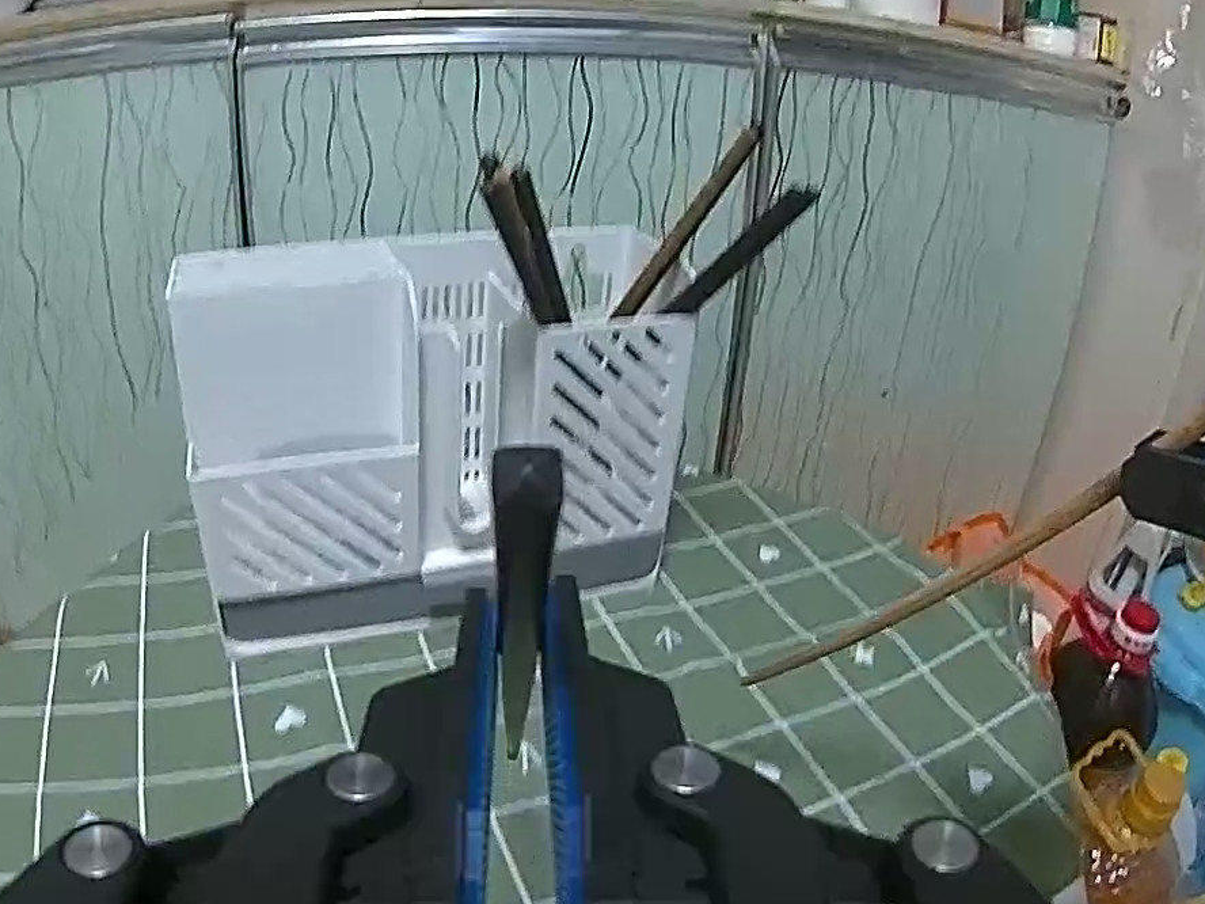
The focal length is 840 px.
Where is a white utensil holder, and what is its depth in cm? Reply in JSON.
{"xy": [357, 387], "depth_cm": 36.8}
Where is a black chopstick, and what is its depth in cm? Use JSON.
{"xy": [794, 202], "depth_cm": 34.0}
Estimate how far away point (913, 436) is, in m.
0.843
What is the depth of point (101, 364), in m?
0.738
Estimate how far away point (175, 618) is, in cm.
42.0
